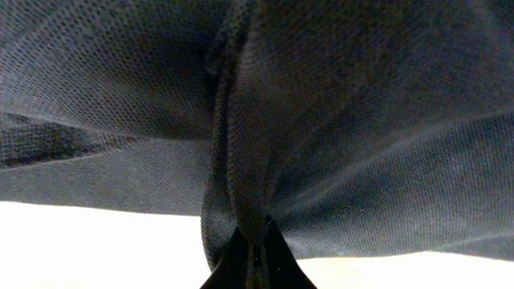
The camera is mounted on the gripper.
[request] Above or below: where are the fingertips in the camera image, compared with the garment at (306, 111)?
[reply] Below.
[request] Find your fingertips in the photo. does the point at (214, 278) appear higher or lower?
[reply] Lower.
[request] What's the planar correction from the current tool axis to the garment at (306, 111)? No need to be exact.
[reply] 2 centimetres right / 5 centimetres up.
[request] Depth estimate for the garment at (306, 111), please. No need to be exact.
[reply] Approximately 8 centimetres.
